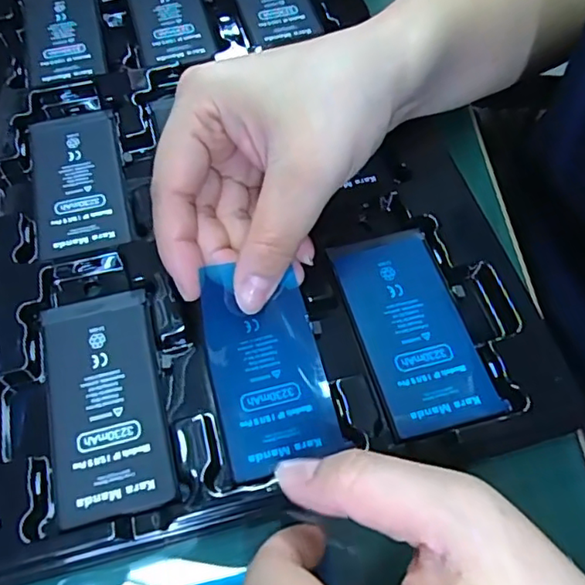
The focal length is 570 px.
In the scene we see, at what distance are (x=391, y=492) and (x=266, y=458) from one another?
0.191 ft

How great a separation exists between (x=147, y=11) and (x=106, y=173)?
12.2 centimetres

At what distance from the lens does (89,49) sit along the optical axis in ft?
0.990

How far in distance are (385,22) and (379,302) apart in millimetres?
116

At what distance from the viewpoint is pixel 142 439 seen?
214 millimetres

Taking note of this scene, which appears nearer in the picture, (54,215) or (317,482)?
(317,482)

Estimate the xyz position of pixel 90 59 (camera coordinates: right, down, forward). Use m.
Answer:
(-0.113, -0.130, 0.297)

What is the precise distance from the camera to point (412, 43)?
21.8 cm

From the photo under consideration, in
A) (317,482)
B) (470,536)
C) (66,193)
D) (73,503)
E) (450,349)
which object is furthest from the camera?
(66,193)

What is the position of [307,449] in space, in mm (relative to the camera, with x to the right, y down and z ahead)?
(5, 57, 216)

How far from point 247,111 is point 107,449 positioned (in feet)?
0.441

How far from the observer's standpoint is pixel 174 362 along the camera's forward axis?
229 millimetres

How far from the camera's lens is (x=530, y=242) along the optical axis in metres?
0.338

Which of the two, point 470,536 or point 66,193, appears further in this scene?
point 66,193

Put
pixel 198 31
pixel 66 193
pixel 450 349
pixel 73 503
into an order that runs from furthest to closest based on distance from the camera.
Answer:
pixel 198 31 > pixel 66 193 > pixel 450 349 > pixel 73 503

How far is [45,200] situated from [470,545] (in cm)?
22.0

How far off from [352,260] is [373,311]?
0.085 ft

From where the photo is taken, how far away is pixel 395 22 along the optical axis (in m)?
0.225

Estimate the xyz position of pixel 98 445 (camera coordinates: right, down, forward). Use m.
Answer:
(-0.072, 0.056, 0.212)

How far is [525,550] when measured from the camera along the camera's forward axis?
16.1cm

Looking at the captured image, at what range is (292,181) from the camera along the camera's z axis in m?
0.197

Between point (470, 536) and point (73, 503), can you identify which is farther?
point (73, 503)

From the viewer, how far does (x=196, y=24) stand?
0.312 metres
